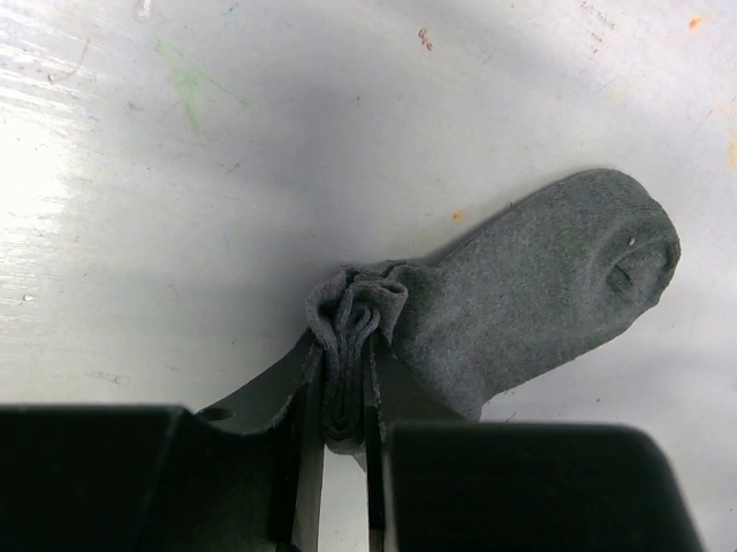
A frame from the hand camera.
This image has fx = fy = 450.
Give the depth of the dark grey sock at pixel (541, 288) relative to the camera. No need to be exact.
About 182 millimeters.
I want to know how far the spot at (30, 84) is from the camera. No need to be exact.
About 95 millimeters.
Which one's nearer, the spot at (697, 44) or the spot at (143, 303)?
The spot at (143, 303).
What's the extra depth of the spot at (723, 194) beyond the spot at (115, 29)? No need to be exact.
About 111 millimeters.
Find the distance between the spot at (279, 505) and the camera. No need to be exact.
About 66 millimeters.
